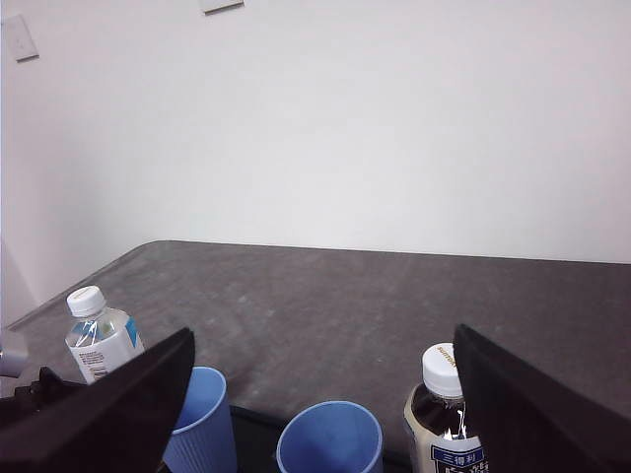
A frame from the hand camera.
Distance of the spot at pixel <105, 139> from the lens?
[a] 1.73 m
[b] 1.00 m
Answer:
b
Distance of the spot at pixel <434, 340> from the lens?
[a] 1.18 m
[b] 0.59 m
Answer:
b
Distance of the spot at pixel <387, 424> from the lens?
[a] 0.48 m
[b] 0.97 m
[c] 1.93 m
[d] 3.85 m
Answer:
a
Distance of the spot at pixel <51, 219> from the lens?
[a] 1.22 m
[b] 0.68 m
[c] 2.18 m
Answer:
a
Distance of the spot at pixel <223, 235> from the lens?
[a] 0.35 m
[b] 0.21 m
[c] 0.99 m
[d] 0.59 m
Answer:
c
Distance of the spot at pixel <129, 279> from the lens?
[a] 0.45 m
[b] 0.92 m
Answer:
b
